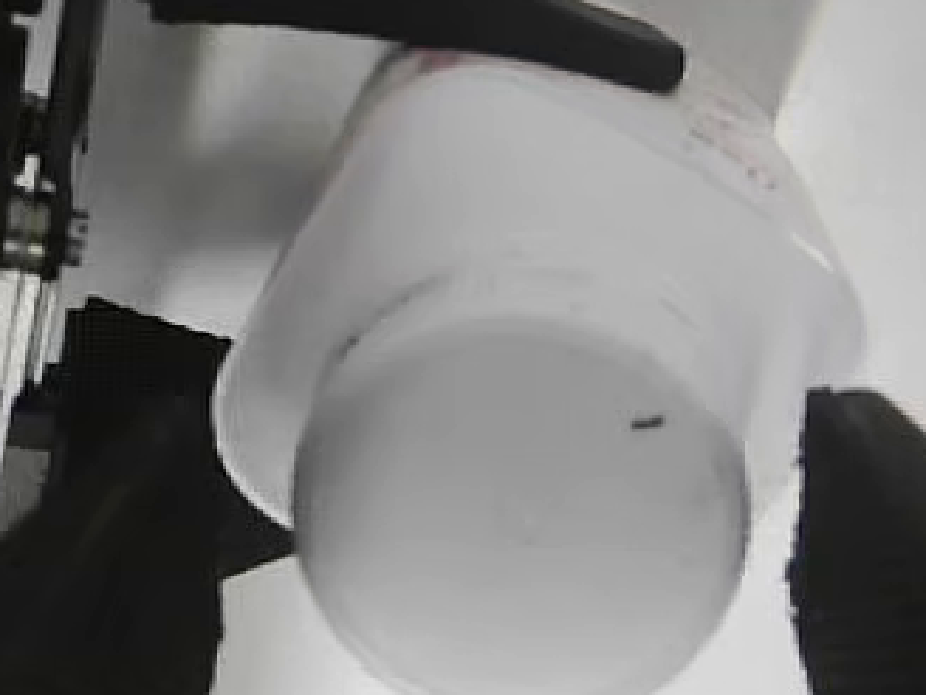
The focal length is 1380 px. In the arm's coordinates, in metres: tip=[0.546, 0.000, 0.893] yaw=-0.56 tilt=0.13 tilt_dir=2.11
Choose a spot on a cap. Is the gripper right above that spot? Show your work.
Cap: at (523, 524)
Going straight down, the gripper lands at: (510, 499)
Offset right in the picture ~ 0.002 m
Offset up in the picture ~ 0.005 m
Picture right, in the arm's axes = (cos(yaw), sin(yaw)) = (cos(-0.56), sin(-0.56)) = (0.847, -0.531)
Picture up, in the arm's axes = (-sin(yaw), cos(yaw)) = (0.531, 0.847)
Move = offset right * picture right + offset up * picture up = 0.002 * (0.847, -0.531) + 0.005 * (0.531, 0.847) = (0.004, 0.003) m
Goal = tip + move = (0.546, 0.000) + (0.004, 0.003) = (0.550, 0.003) m
Length of the move = sqrt(0.004**2 + 0.003**2) = 0.005 m
Lined up (within 0.02 m)? 0.005 < 0.02, so yes
